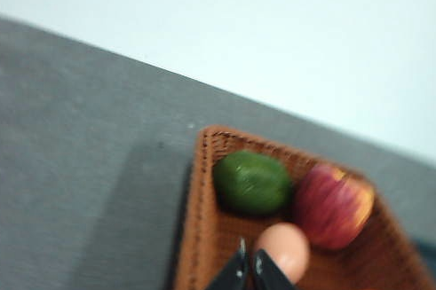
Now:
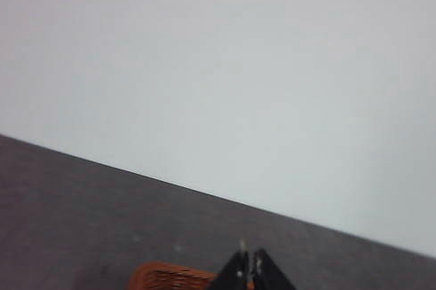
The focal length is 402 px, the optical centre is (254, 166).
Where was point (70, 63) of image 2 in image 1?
out of view
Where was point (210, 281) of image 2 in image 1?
[284, 150]
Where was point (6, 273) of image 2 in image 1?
[55, 133]
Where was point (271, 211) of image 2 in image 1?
[326, 124]
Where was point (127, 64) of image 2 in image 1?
out of view
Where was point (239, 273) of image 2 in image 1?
on the gripper
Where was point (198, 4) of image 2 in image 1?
out of view
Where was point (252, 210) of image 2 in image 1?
[306, 121]
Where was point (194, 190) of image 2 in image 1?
[244, 97]
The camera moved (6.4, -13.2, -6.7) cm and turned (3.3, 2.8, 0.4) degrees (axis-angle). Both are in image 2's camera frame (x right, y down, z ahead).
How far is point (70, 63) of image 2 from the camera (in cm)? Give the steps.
Match in image 1: out of view, so can't triangulate
Depth by eye ≈ 68.1 cm
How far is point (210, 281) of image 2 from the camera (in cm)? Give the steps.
Match in image 1: (284, 150)
Lens distortion: small
Corrected for the turn = (284, 150) rotated by (-3.3, -2.8, -0.4) degrees = (264, 173)
Parallax in y = 173 - 281 = -108 px
Pixels from centre = 173 - 166 = 7 px
Depth = (focal length · move down - pixels from centre · move ahead) / parallax = (402 · (-13.2) - 7 · (-6.7)) / (-108) = (-5306.4 - (-46.9)) / (-108) = -5259.5 / (-108) = 48.7 cm
